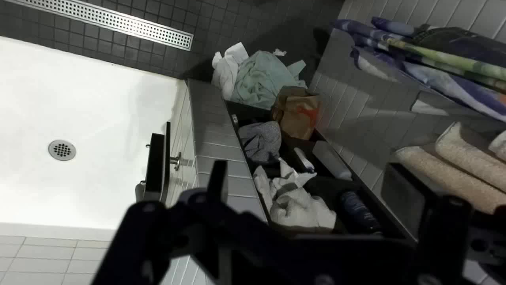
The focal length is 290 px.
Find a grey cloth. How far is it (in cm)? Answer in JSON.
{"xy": [259, 133], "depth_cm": 104.6}
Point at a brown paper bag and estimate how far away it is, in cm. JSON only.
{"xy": [295, 107], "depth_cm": 121.6}
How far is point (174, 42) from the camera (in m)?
1.252
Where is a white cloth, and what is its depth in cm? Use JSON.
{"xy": [225, 64], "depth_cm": 131.7}
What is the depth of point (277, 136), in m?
1.051
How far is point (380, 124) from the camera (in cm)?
100.2
